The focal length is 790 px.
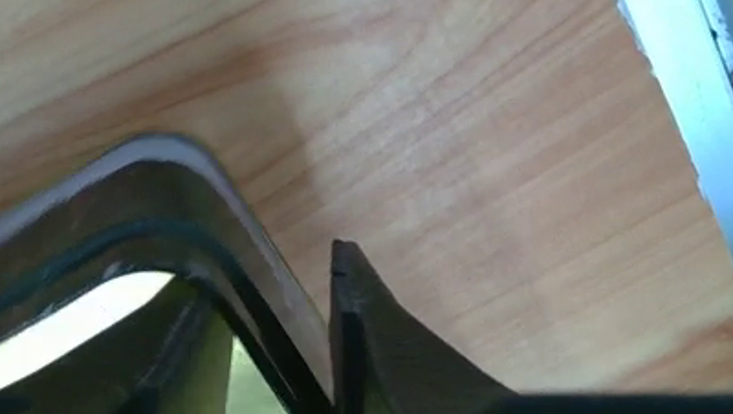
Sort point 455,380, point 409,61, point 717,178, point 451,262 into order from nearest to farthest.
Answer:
point 455,380 < point 409,61 < point 451,262 < point 717,178

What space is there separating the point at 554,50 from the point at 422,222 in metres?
0.046

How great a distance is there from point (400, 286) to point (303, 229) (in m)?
0.027

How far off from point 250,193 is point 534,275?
70 mm

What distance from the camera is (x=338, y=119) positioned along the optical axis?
163 mm

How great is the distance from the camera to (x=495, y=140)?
17.1 centimetres

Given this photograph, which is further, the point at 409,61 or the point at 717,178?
the point at 717,178

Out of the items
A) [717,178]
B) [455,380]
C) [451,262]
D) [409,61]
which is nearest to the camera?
[455,380]

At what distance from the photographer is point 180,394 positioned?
0.262 ft

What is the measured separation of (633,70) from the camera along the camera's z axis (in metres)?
0.170

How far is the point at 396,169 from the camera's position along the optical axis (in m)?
0.170

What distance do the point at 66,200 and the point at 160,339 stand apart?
3.02 inches

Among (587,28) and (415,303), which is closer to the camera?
(587,28)

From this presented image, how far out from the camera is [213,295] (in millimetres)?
112

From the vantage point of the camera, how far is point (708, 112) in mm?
199

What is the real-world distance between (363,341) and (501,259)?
9.6 cm

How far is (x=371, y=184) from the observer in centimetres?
17.1

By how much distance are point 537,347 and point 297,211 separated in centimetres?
7.0

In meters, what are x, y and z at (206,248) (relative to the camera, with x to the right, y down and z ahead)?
(-0.027, 0.007, 0.134)

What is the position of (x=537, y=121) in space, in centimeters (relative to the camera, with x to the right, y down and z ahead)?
(3.7, -1.8, 17.1)

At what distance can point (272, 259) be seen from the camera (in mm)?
169

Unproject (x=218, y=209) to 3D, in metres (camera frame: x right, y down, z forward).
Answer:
(-0.031, 0.000, 0.163)

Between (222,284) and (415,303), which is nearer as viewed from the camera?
(222,284)
